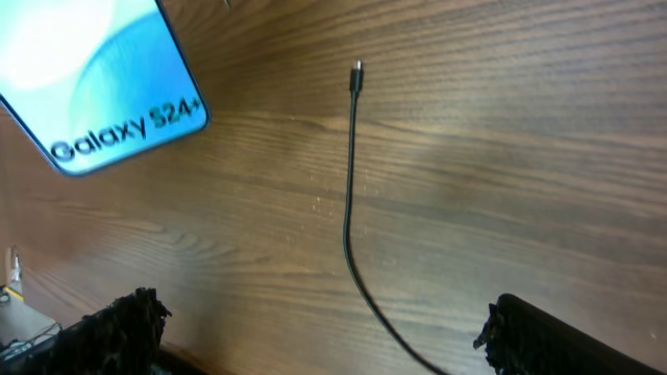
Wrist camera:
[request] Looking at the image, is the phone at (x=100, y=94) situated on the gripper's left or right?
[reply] left
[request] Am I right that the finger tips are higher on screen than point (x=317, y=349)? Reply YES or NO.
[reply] YES
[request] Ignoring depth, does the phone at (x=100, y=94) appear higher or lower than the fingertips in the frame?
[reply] higher
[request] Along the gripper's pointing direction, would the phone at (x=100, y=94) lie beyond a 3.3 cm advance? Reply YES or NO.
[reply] YES
